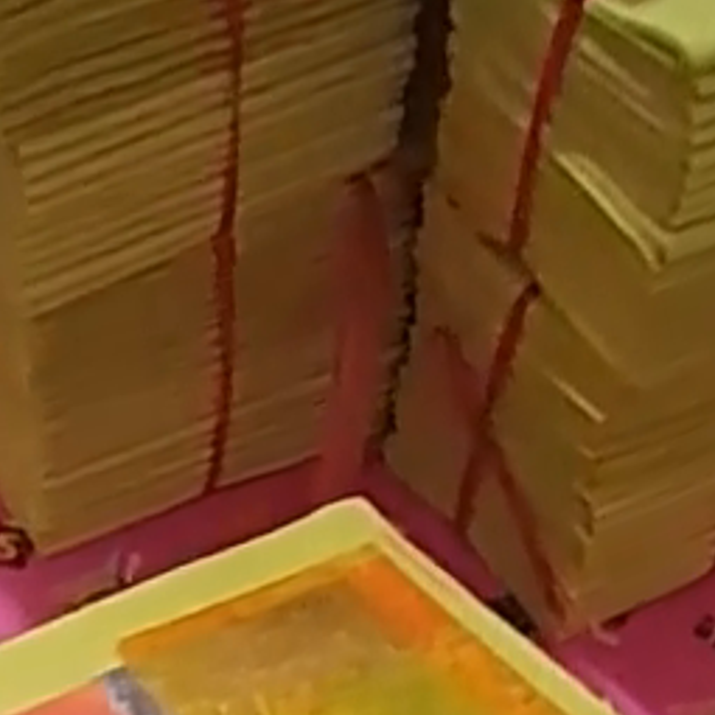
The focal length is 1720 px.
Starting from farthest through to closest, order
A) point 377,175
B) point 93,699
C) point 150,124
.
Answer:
1. point 377,175
2. point 150,124
3. point 93,699

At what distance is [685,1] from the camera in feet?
1.641

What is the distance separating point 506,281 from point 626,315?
6.9 centimetres

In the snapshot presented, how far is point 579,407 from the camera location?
569 mm

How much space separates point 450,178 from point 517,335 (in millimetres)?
59

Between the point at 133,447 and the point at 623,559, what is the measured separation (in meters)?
0.181

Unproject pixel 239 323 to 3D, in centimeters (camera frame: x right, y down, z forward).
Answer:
(-4.4, -1.2, 63.6)

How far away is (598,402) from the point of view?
562mm

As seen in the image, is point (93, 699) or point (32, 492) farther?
point (32, 492)

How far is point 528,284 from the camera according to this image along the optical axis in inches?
22.90

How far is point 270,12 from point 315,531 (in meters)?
0.161

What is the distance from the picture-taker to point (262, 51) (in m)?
0.541

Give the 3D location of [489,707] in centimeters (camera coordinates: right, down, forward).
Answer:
(3.7, 9.9, 48.3)

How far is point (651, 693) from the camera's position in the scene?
61.9cm

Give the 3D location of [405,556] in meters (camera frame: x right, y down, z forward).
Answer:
(0.015, 0.061, 0.527)

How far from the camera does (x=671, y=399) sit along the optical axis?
56.2 centimetres

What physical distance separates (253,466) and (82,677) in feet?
0.674

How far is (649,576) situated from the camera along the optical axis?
0.634 meters

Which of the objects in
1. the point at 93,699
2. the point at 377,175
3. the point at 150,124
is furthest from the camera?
the point at 377,175

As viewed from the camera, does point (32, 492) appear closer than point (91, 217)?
No

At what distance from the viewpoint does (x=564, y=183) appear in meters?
0.541

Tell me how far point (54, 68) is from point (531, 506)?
8.70 inches

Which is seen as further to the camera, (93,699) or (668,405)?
(668,405)
